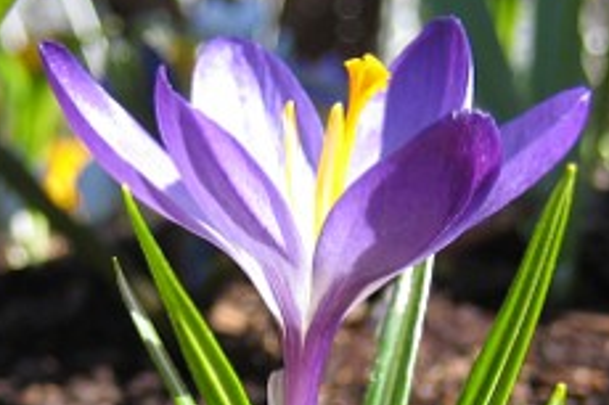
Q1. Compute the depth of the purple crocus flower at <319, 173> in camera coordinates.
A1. 0.235 meters.

